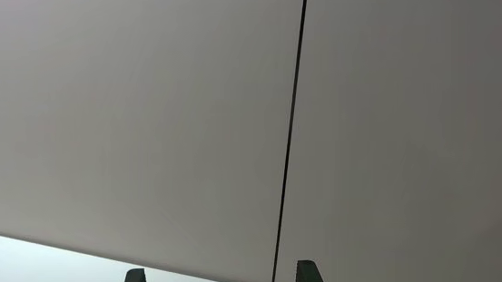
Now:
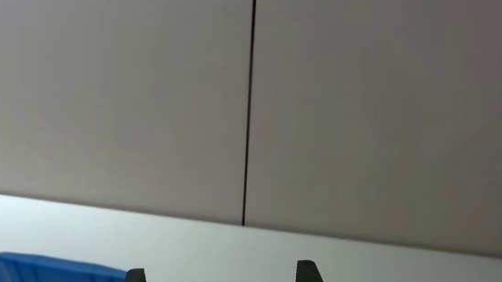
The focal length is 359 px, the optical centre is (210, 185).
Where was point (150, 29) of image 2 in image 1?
[196, 107]
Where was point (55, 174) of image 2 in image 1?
[95, 229]
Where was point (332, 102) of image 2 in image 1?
[363, 181]
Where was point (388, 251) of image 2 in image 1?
out of view
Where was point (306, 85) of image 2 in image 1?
[338, 164]
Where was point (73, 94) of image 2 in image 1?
[120, 159]
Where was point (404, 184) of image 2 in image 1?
[434, 261]
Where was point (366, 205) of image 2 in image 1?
[395, 279]
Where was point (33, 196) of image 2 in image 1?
[71, 248]
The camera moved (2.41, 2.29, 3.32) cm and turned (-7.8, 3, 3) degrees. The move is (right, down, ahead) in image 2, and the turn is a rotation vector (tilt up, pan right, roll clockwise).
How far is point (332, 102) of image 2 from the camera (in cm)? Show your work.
Match in image 1: (363, 181)
Lens distortion: small
With the camera's turn undone = (363, 181) rotated by (7.8, -3, -3) degrees = (341, 125)
Parallax in y = 125 - 102 = 23 px
Pixels from centre = 125 - 185 = -60 px
Depth = (focal length · move down - pixels from centre · move ahead) / parallax = (359 · 2.29 - (-60) · 3.32) / 23 = (822.11 - (-199.2)) / 23 = 1021.31 / 23 = 44.4 cm
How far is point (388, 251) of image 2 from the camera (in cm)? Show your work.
Match in image 1: out of view, so can't triangulate
Depth ≈ 52.1 cm
